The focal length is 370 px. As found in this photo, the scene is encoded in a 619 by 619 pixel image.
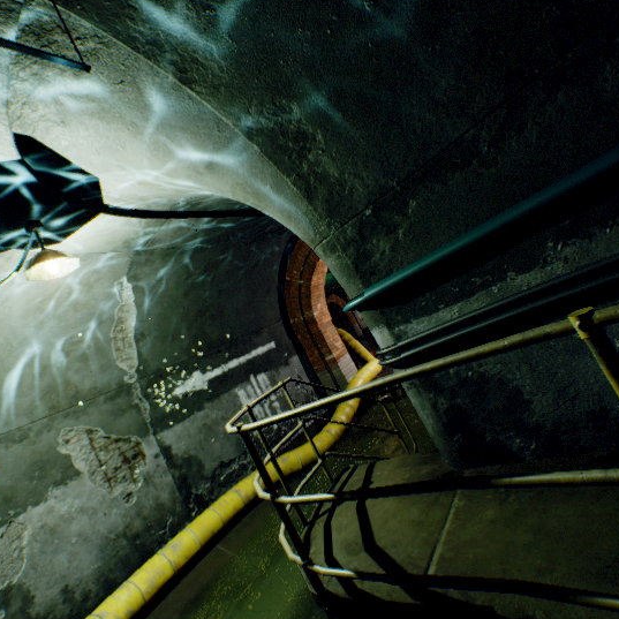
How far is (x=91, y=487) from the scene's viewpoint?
5157mm

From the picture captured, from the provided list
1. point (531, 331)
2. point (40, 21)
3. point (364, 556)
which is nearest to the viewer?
point (531, 331)

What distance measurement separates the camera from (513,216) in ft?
7.45

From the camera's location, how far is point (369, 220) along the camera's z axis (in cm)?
293

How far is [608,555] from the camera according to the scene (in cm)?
181

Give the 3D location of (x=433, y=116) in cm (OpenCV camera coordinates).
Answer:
(81, -125, 237)

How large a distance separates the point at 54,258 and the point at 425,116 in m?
3.29

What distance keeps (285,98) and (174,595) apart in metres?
6.07

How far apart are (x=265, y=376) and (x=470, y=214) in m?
6.64

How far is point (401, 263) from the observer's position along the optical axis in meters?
2.93

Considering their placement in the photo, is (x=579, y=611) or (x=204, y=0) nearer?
(x=579, y=611)

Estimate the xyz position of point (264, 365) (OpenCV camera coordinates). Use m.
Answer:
(-1.04, 1.29, 8.54)

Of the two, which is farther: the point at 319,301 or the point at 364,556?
the point at 319,301

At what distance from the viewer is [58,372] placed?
514 cm

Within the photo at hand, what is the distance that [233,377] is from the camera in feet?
25.5

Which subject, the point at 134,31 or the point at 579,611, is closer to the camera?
the point at 579,611

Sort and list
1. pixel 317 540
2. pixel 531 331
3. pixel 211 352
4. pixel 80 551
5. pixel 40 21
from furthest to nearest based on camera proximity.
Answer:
pixel 211 352
pixel 80 551
pixel 317 540
pixel 40 21
pixel 531 331

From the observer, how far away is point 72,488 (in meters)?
4.96

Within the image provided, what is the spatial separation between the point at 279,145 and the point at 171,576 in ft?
18.4

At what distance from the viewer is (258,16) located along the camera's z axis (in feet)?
7.13

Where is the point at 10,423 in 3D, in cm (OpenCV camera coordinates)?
(-374, 142, 459)

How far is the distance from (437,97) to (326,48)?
764 mm

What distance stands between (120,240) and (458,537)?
464 centimetres
